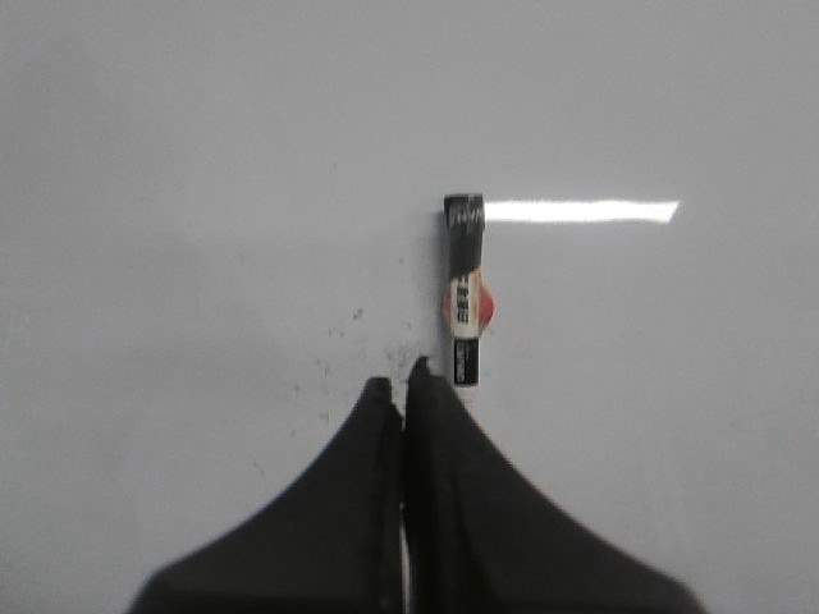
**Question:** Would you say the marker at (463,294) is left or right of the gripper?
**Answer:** right

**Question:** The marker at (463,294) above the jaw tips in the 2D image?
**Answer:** yes

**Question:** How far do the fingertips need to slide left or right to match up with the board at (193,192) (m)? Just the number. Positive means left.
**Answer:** +0.12

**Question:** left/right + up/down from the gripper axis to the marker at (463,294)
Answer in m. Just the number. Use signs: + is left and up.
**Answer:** -0.03, -0.05

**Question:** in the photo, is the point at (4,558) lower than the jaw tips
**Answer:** yes

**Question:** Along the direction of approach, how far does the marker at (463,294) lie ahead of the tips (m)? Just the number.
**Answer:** 0.22

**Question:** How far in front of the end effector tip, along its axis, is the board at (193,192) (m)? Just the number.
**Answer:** 0.26

